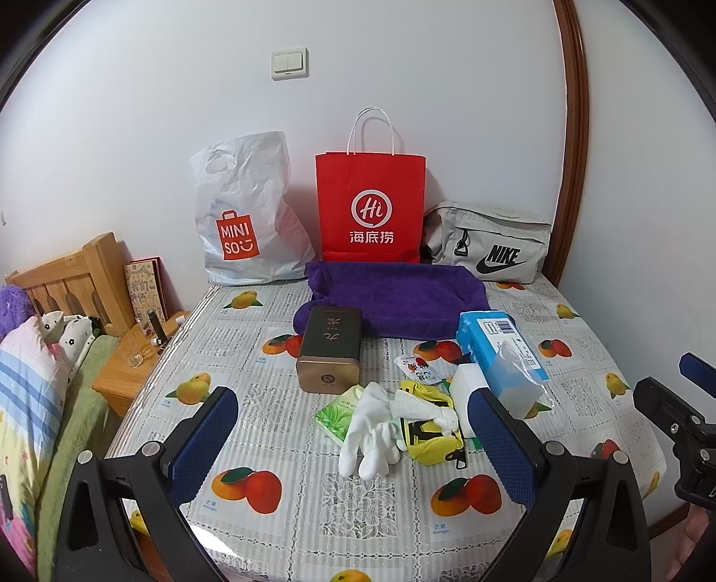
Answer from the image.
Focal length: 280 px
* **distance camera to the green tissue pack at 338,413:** 30.6 cm
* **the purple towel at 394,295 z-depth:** 55.9 cm
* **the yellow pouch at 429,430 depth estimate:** 28.9 cm
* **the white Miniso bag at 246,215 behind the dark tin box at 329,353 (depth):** 13.0 cm
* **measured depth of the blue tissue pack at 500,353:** 34.0 cm
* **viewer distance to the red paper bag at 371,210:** 55.5 cm
